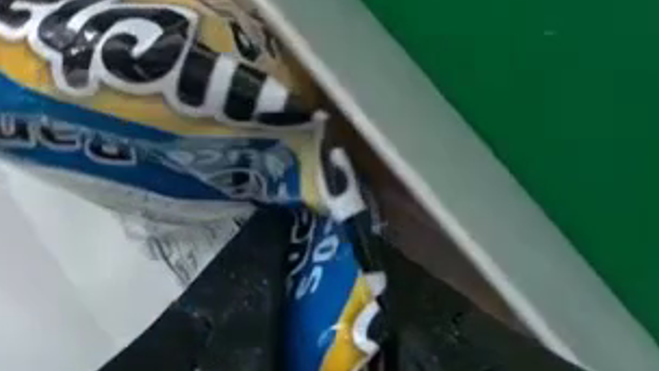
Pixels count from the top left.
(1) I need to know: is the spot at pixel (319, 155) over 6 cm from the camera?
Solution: Yes
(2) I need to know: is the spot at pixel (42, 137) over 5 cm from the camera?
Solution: Yes
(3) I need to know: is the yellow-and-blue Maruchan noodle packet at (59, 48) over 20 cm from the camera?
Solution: No
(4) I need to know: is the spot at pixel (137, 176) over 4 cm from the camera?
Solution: Yes
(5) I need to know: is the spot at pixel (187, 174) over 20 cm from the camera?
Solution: No
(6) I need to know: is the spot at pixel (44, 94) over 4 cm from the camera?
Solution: Yes
